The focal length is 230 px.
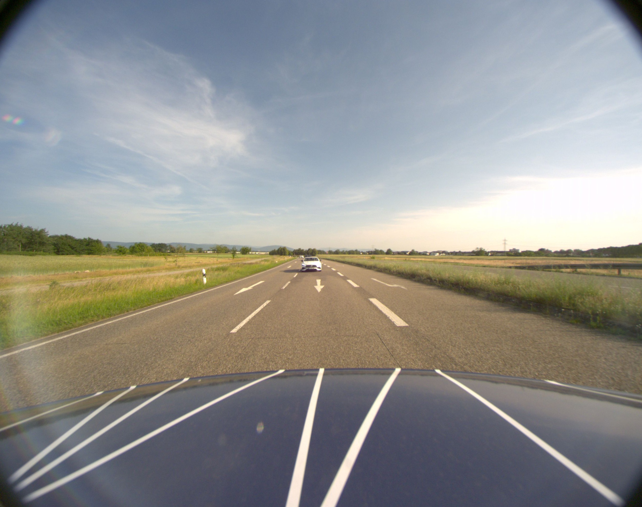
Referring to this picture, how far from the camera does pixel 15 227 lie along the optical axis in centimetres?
7590

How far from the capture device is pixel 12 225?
3105 inches

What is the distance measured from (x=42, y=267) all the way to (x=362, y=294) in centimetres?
3869

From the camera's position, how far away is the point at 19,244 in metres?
71.4

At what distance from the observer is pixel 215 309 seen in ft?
24.3

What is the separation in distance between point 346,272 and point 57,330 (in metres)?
16.9

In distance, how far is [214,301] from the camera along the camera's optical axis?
873 cm

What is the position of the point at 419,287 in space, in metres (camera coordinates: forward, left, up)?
(10.63, -4.57, -1.47)

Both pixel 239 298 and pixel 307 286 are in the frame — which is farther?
pixel 307 286

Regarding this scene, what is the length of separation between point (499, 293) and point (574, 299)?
185 cm

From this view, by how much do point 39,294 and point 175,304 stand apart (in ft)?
23.9

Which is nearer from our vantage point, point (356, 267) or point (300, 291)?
point (300, 291)

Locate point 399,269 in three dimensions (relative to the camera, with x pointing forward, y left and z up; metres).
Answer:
(16.42, -5.66, -1.00)

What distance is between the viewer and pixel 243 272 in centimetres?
2273

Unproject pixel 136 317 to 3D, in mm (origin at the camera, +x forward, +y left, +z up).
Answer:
(6761, 5571, -1847)

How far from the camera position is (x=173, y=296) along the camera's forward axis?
912cm

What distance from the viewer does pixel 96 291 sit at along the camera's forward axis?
11.7 m

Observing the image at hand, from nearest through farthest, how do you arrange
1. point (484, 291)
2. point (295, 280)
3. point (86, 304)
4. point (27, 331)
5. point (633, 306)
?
point (633, 306)
point (27, 331)
point (484, 291)
point (86, 304)
point (295, 280)

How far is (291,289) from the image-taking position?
11157 millimetres

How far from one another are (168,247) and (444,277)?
39197mm

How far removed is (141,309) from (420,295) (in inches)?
388

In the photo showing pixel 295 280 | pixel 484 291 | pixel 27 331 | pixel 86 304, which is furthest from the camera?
pixel 295 280

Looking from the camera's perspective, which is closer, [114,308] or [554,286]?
[554,286]
